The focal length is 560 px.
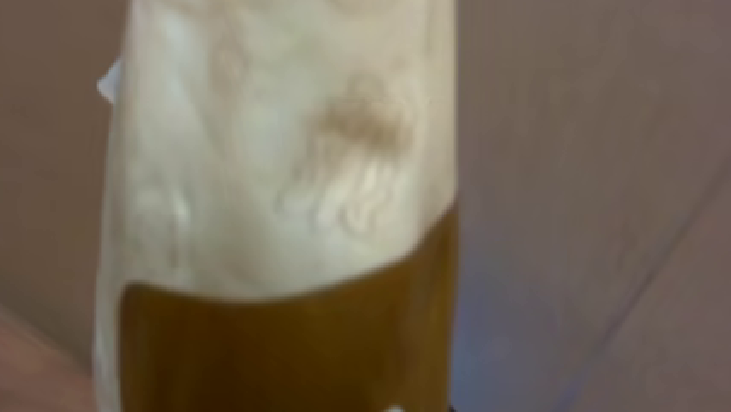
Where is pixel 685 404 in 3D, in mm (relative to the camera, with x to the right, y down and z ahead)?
(149, 92, 270)

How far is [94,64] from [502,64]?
0.745 ft

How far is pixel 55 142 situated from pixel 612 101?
1.088 feet

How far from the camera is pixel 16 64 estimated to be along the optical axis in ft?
1.09

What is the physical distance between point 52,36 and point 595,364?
0.34 metres

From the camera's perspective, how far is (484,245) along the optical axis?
0.27m

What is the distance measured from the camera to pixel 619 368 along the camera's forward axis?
0.28 meters

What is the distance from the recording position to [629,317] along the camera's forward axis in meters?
0.26

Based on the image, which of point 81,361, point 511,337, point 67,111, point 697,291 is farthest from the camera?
point 81,361

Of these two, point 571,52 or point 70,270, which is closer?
point 571,52

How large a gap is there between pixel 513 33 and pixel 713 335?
0.513 ft

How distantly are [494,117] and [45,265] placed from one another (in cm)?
39.3

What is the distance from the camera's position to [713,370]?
0.840ft

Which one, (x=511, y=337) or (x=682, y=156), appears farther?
(x=511, y=337)

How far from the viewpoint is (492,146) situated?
9.43 inches

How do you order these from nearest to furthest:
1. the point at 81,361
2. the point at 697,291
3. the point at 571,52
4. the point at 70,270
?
1. the point at 571,52
2. the point at 697,291
3. the point at 70,270
4. the point at 81,361

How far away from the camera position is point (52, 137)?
0.35m

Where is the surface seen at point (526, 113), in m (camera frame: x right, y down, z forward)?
(0.064, -0.037, 0.226)

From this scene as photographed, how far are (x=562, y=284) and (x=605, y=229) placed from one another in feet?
0.12

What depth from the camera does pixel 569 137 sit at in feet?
0.74

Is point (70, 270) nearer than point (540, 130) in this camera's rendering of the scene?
No

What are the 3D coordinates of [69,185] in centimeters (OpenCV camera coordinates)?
(-20.8, -1.4, 37.3)

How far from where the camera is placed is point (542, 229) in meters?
0.25
